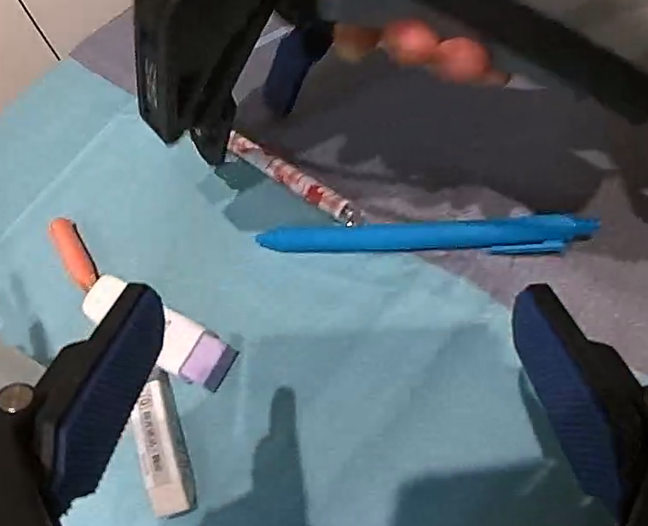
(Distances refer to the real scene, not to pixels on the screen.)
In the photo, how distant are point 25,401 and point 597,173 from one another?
0.207 metres

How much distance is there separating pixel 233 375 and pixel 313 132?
0.426ft

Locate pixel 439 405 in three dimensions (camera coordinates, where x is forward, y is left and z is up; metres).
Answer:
(0.169, -0.038, -0.049)

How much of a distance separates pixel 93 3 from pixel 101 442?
66.7 cm

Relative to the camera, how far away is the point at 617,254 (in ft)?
0.564

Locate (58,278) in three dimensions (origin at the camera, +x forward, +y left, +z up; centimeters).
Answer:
(26.5, 14.7, -1.4)

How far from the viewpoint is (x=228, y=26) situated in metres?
0.138

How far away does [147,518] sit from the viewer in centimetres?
17.7

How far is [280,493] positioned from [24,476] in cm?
12.1

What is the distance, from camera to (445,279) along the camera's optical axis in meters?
0.194

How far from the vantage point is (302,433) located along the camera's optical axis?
179mm

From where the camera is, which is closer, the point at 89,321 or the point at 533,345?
the point at 533,345

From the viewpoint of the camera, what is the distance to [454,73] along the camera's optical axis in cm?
12.5

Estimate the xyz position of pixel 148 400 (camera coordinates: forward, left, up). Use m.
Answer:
(0.195, 0.068, -0.056)

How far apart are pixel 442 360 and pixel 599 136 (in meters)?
0.119

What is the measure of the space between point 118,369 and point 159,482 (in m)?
0.106

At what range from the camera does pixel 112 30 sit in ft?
1.398

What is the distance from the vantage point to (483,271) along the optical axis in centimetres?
18.9

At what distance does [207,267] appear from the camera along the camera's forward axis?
0.235 metres

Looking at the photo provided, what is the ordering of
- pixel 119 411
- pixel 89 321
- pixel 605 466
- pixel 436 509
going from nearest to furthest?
pixel 605 466 → pixel 119 411 → pixel 436 509 → pixel 89 321

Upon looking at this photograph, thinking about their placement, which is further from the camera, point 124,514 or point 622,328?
point 124,514

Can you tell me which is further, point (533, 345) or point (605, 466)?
point (533, 345)

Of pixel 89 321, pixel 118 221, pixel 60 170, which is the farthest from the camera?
pixel 60 170
